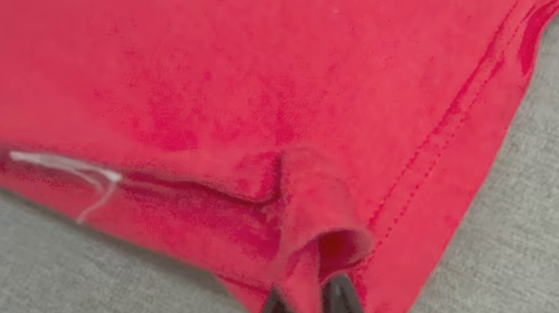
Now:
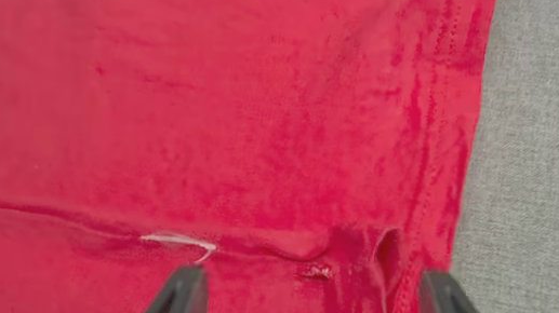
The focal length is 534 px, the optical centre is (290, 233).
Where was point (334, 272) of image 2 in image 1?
moved
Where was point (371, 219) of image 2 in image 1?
moved
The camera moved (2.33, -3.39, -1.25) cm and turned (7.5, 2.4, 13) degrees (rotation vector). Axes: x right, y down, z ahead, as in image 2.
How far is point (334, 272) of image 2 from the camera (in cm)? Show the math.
Same point in image 1: it moved, so can't triangulate
Estimated depth ≈ 16.9 cm
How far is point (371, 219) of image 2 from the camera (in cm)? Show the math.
Same point in image 1: it moved, so can't triangulate
Estimated depth ≈ 17.6 cm
